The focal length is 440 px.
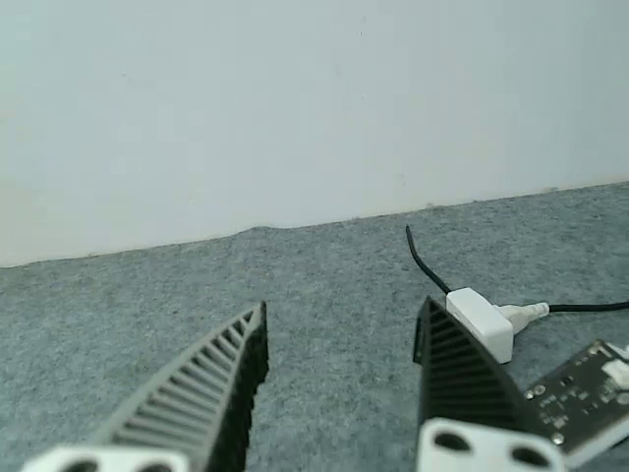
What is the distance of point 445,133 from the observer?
16.57 inches

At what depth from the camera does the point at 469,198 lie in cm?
45.0

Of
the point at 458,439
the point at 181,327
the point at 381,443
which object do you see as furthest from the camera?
the point at 181,327

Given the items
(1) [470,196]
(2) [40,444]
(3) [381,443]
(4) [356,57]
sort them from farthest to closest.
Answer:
(1) [470,196] → (4) [356,57] → (2) [40,444] → (3) [381,443]

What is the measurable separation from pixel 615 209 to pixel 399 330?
25.6 centimetres

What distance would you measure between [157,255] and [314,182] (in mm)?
180

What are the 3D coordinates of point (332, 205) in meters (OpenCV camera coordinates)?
(0.021, -0.032, 0.458)

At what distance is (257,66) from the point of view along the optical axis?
396 millimetres

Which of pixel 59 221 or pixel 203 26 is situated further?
pixel 59 221

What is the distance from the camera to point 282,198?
45.5 centimetres

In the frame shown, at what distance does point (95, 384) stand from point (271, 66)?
292 mm

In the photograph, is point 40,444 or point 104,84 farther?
point 104,84

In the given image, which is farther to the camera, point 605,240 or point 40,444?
point 605,240

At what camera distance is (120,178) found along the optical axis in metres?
0.446

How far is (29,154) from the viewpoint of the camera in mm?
434

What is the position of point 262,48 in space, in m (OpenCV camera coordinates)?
(-0.043, -0.164, 0.390)

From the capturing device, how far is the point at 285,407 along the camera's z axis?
26.8 centimetres

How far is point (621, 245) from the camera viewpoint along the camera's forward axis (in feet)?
1.183

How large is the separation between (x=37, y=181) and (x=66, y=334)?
0.175 m

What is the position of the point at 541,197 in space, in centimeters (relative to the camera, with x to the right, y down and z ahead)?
(23.1, -3.9, 45.1)

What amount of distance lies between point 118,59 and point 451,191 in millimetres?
335

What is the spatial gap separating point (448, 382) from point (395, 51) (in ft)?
1.158

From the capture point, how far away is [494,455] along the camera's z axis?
7.2 cm
